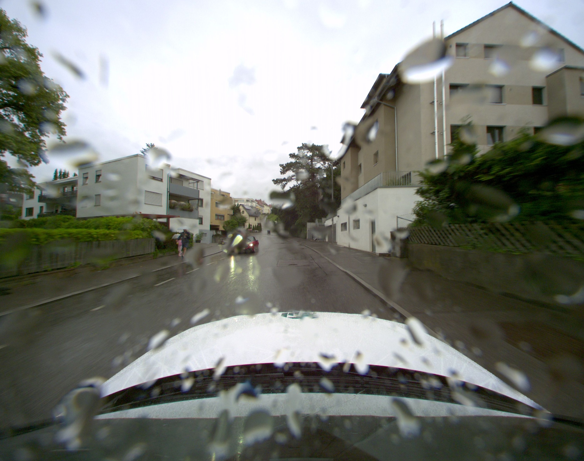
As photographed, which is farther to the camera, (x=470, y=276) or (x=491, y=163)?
(x=470, y=276)

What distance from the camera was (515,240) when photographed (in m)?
4.58

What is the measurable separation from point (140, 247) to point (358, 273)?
34.5ft

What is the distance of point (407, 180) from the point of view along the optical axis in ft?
47.7

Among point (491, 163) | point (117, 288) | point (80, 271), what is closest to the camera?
point (491, 163)

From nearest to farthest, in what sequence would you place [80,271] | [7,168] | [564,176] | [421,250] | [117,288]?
[564,176] < [421,250] < [80,271] < [117,288] < [7,168]

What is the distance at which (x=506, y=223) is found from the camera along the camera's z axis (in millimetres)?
4304

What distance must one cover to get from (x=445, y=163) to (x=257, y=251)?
13.4 meters

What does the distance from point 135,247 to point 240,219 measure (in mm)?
45471

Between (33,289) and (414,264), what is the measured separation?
11.4 m

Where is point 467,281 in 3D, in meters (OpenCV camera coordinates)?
(4.15, 1.25, 5.27)

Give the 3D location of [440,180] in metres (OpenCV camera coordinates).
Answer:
(4.14, -1.38, 6.26)

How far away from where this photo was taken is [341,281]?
21.4 ft

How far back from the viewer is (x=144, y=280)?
11157mm

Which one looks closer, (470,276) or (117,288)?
(470,276)

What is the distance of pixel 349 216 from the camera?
17.5 meters

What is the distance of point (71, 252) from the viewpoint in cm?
750

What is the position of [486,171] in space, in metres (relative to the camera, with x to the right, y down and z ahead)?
(4.17, -1.24, 4.79)

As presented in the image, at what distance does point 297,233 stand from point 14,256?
42061 mm

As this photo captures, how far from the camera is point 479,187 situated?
525 cm

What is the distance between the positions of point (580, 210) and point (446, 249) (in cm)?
285

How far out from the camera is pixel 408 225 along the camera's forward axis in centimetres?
858

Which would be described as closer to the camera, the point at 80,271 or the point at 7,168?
the point at 80,271
